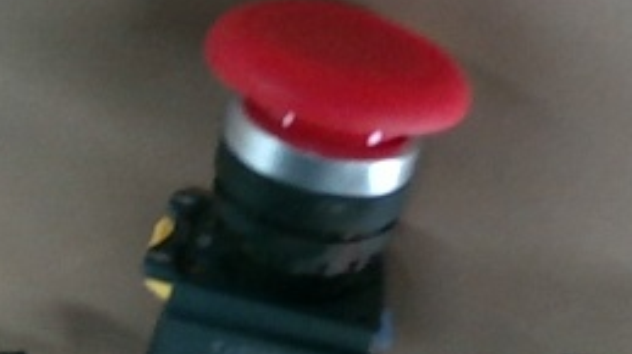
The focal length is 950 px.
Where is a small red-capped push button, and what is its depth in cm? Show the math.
Position in the image: (330, 76)
Edges: (215, 25), (444, 130)
Size in the image = √((444 - 215)² + (130 - 25)²) = 252 px
True size ≈ 3.7 cm
Depth = focal length · true size / size in the image = 950 · 3.7 / 252 = 13.9 cm
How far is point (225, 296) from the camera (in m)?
0.142
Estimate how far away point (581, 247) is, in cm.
16.7
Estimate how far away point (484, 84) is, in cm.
15.9
